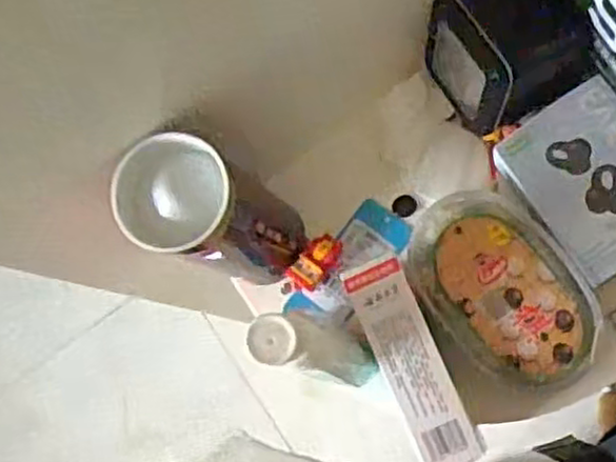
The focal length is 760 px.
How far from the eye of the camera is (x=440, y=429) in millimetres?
475

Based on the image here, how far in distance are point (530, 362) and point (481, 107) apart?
6.98 inches

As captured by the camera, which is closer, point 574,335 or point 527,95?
point 574,335

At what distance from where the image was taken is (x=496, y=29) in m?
0.527

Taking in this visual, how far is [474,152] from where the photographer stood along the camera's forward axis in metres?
0.562

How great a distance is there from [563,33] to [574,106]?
0.051 metres

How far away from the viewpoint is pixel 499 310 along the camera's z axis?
50.1 cm

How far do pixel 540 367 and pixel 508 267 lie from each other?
0.233 ft

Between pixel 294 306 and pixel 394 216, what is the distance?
3.99 inches

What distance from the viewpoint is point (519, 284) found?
0.498 metres

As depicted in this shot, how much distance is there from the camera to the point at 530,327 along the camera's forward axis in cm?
49.0

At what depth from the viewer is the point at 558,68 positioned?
1.741 feet

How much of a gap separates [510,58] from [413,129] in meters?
0.087

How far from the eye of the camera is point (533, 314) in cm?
49.1

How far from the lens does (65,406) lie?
1.377 metres

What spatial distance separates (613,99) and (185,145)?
0.287 meters

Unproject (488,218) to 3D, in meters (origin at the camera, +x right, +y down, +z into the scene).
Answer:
(0.124, -0.010, 0.519)

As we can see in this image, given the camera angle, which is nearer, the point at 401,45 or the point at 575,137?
the point at 575,137

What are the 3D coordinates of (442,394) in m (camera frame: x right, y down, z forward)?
(0.087, 0.105, 0.480)

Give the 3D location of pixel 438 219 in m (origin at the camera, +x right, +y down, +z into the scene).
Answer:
(0.093, -0.009, 0.542)
